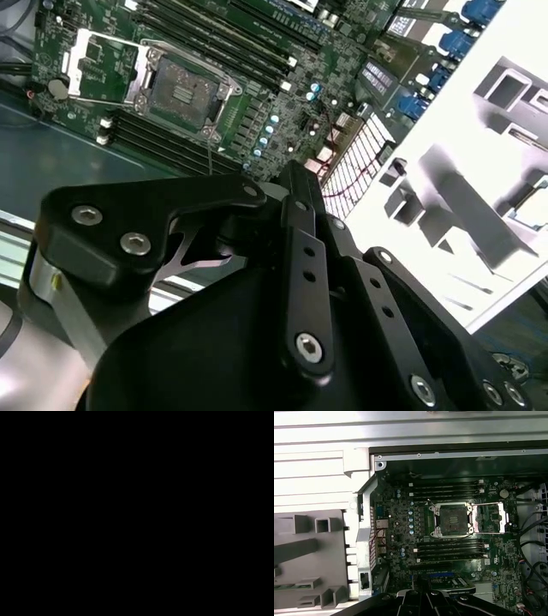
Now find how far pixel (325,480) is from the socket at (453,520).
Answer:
298 millimetres.
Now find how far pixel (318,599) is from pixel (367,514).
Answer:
265 millimetres.
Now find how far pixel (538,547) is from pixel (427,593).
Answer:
387 millimetres.
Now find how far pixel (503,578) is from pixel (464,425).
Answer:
355 millimetres.
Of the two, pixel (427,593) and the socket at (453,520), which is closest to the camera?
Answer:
Pixel (427,593).
